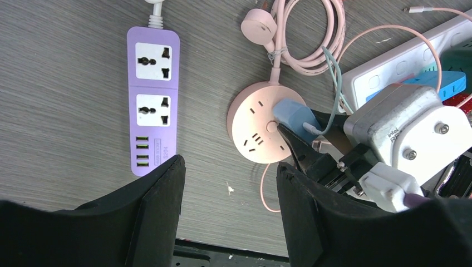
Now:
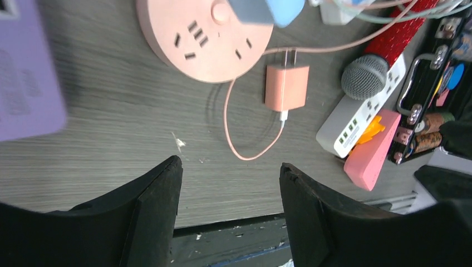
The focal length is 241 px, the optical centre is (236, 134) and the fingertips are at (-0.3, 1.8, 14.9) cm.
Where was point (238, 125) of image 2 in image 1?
[272, 184]
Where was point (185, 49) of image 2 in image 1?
[249, 146]
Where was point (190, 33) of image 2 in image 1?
[253, 139]
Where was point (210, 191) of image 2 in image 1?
[244, 225]
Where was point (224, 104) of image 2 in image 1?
[264, 169]
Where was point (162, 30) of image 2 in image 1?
[238, 137]
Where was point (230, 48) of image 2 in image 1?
[276, 145]
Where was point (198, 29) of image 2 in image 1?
[258, 136]
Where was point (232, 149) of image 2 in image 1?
[263, 202]
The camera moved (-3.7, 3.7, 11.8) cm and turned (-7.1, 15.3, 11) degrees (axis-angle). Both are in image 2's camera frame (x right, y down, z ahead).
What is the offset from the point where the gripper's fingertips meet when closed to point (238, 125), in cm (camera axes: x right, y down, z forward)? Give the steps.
In image 1: (272, 184)
Lens distortion: small
With the camera's turn undone = (272, 184) rotated by (7.1, -15.3, -11) degrees = (213, 152)
Shift in y = 152 - 125 = 27 px
Pixels from centre = 152 - 134 = 18 px
Depth = (focal length * move down - pixels from centre * move ahead) / shift = (241 * 3.7 - 18 * 11.8) / 27 = (891.7 - 212.4) / 27 = 679.3 / 27 = 25.2 cm
Right of the camera = (x - centre x) * depth / focal length = (238 - 236) * 25.2 / 241 = 0.2 cm
Down from the camera = (y - centre y) * depth / focal length = (125 - 134) * 25.2 / 241 = -0.9 cm
Offset = (right, down, depth) - fingertips = (0.2, -0.9, 25.2) - (-0.3, 1.8, 14.9) = (0.5, -2.7, 10.3) cm
Between the fingers? no
